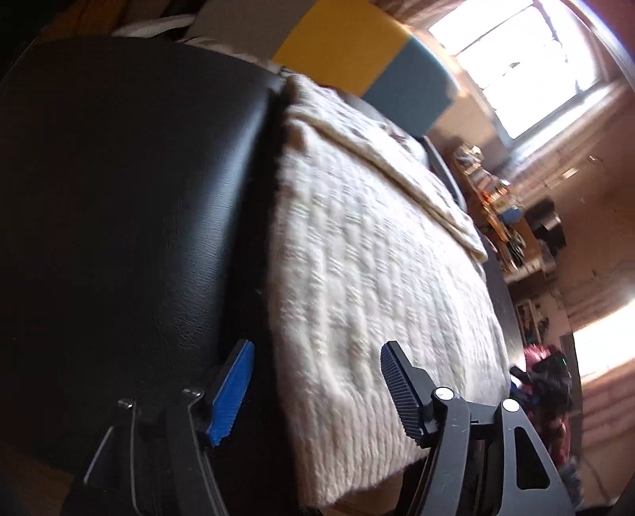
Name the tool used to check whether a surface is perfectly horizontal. A spirit level
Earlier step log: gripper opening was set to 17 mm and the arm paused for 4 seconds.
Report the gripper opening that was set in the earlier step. 17 mm
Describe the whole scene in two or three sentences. A cream knitted item, which looks like a sweater or blanket, lies on a black leather-like surface with the two gripper fingers in front of it. Behind it are a yellow, blue and grey-brown panel or cushion and a cluttered shelf or desk area. Bright light comes in through windows on the right, and the view is tilted.
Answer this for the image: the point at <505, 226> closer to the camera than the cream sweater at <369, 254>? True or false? False.
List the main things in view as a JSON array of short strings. ["cream knitted item", "black leather-like surface", "gripper fingers with blue pads", "yellow, blue and grey-brown panel or cushion", "windows", "curtains", "cluttered shelf or desk area"]
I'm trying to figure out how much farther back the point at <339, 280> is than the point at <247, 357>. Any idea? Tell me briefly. Around 0.059 m, I think.
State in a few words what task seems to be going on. Picking up or folding a knitted item
